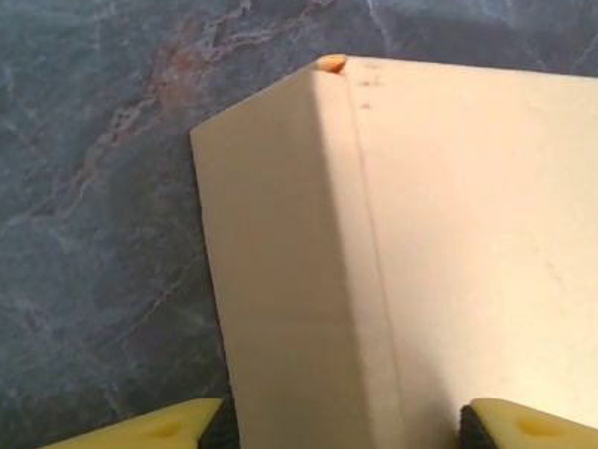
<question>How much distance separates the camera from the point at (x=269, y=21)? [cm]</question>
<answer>13.1</answer>
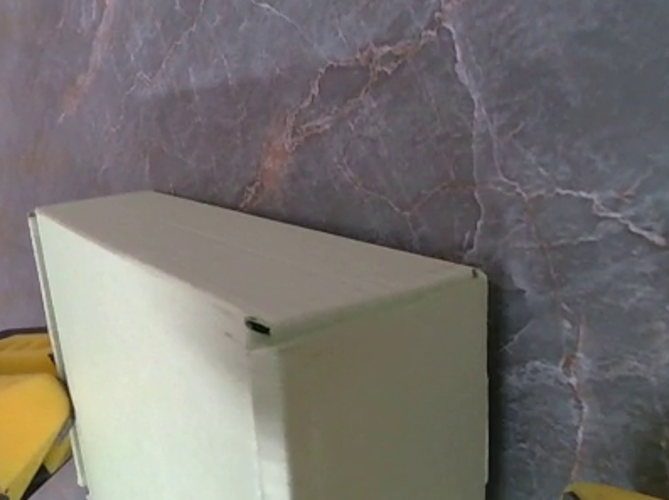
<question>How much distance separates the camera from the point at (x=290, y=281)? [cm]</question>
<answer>10.5</answer>
